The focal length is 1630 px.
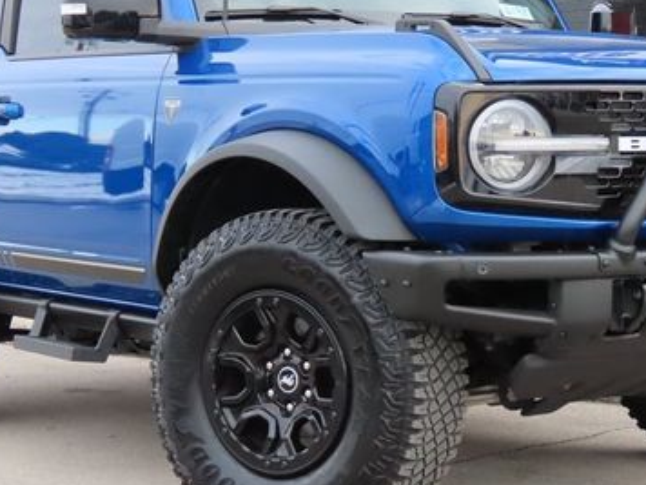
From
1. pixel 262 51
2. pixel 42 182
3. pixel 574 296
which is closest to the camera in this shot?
pixel 574 296

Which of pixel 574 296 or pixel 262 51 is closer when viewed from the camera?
pixel 574 296

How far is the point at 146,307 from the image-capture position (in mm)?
5674

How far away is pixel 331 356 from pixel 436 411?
361 mm

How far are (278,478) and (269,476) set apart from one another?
34 mm

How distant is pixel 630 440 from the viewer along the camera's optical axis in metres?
6.61

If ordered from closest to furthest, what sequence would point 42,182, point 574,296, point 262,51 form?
point 574,296 → point 262,51 → point 42,182

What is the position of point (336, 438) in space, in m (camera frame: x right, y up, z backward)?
(0.04, -0.55, -4.59)

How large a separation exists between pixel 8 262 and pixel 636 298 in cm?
275

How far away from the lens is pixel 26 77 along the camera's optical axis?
6.13 metres

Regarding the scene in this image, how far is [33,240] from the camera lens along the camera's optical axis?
19.8 ft

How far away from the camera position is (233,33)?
5.26 meters

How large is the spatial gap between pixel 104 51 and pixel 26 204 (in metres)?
0.67

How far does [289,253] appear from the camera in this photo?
182 inches

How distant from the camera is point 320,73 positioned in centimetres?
475

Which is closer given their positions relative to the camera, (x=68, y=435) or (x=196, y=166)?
(x=196, y=166)

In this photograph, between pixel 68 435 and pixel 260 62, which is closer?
pixel 260 62

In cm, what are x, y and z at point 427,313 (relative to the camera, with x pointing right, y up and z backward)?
(28, -19, -431)

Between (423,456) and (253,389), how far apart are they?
658 millimetres

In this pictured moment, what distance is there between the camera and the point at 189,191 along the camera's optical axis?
16.9ft

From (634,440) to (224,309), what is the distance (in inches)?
94.8

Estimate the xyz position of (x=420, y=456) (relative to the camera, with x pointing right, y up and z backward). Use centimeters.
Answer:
(26, -58, -443)

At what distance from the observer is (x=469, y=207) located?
4324 mm
